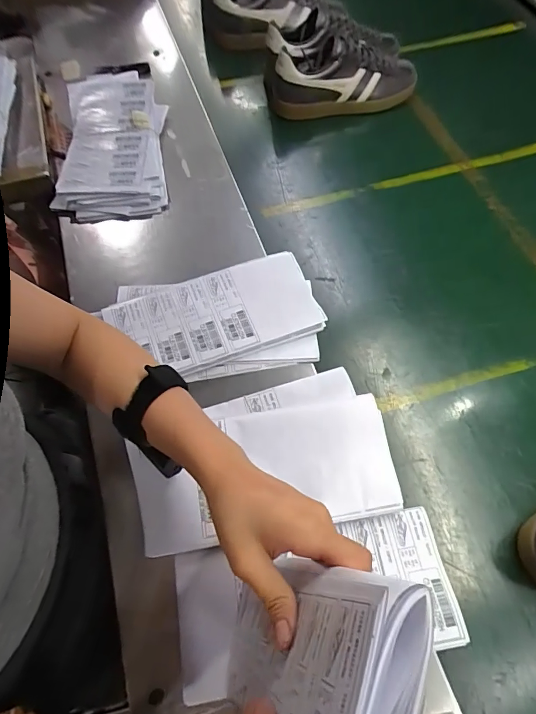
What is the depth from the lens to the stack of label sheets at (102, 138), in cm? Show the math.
Opposite edges: (107, 74), (107, 220)
Physical span across the line of sight ~ 23.2 cm
Span in pixels = 220 - 74 = 146 px
Focal length ~ 430 px
Distance = focal length * physical span / span in pixels = 430 * 23.2 / 146 = 68.3 cm
